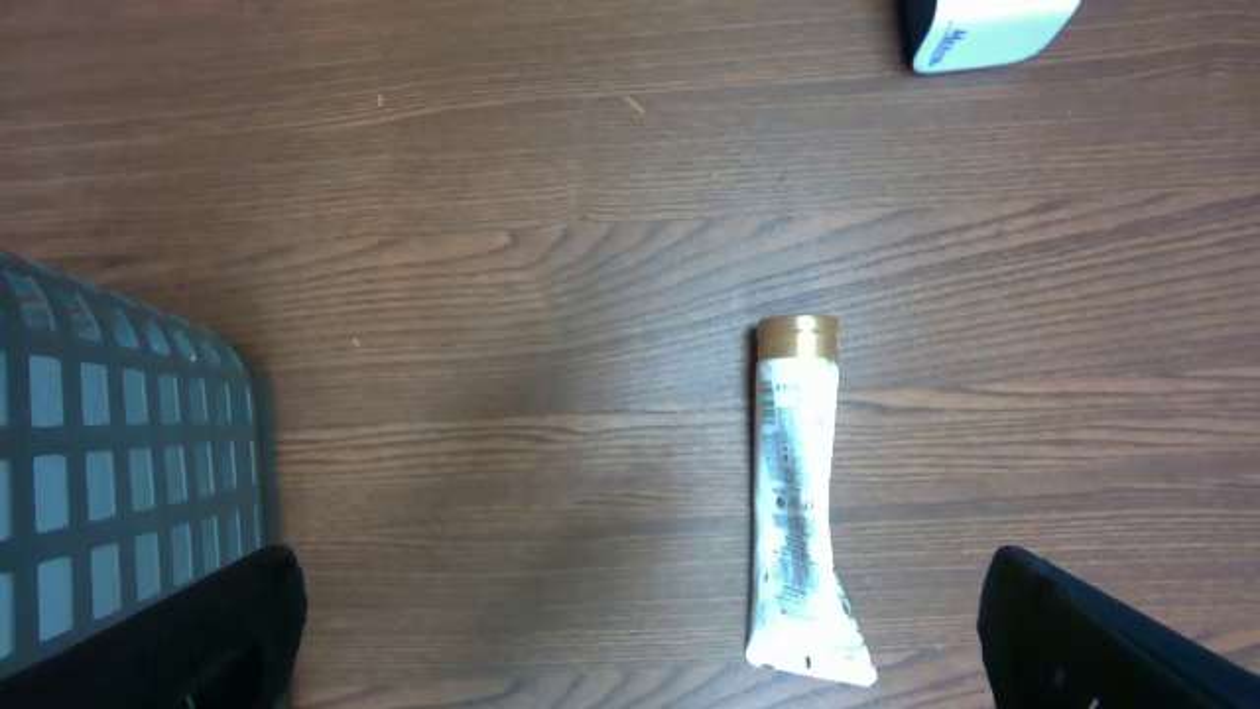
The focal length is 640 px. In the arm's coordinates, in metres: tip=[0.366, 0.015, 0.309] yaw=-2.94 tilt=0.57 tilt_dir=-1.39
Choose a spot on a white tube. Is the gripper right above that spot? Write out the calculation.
White tube: pixel (802, 627)
Spot straight below the gripper: (627, 465)
Gap right in the picture ≈ 0.100 m
Gap up in the picture ≈ -0.090 m
Picture right, in the arm's axes = (cos(yaw), sin(yaw)) = (cos(-2.94), sin(-2.94)) = (-0.980, -0.200)
Picture up, in the arm's axes = (-sin(yaw), cos(yaw)) = (0.200, -0.980)
Move = gap right × picture right + gap up × picture up = 0.100 × (-0.980, -0.200) + (-0.090) × (0.200, -0.980) = (-0.116, 0.068) m
Target = tip + move = (0.366, 0.015) + (-0.116, 0.068) = (0.250, 0.083) m
Length of the move = √((-0.116)² + 0.068²) = 0.134 m
Lined up (within 0.02 m)? 0.134 ≥ 0.02, so no
